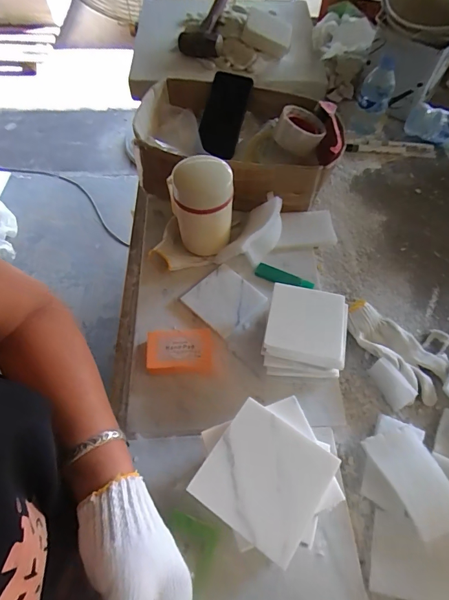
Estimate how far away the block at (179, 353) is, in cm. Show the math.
Opposite edges: (146, 350), (212, 350)
Real span ≈ 9.7 cm
Span in the image = 212 - 146 = 66 px
Focal length ≈ 380 px
Depth = focal length * real span / span in the image = 380 * 9.7 / 66 = 55.8 cm
